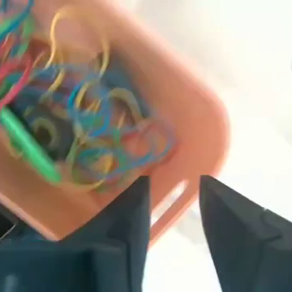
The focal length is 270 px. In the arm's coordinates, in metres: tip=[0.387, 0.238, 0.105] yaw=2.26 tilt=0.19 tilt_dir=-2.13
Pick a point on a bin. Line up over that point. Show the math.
Bin: at (201, 122)
Going straight down, the gripper lands at: (164, 147)
Gap right in the picture ≈ 0.023 m
Gap up in the picture ≈ 0.023 m
Picture right, in the arm's axes = (cos(yaw), sin(yaw)) = (cos(2.26), sin(2.26)) = (-0.636, 0.772)
Picture up, in the arm's axes = (-sin(yaw), cos(yaw)) = (-0.772, -0.636)
Move = gap right × picture right + gap up × picture up = 0.023 × (-0.636, 0.772) + 0.023 × (-0.772, -0.636) = (-0.032, 0.003) m
Goal = tip + move = (0.387, 0.238) + (-0.032, 0.003) = (0.355, 0.241) m
Distance to move = √((-0.032)² + 0.003²) = 0.032 m
Lined up before the move (within 0.02 m)? 0.032 ≥ 0.02, so no
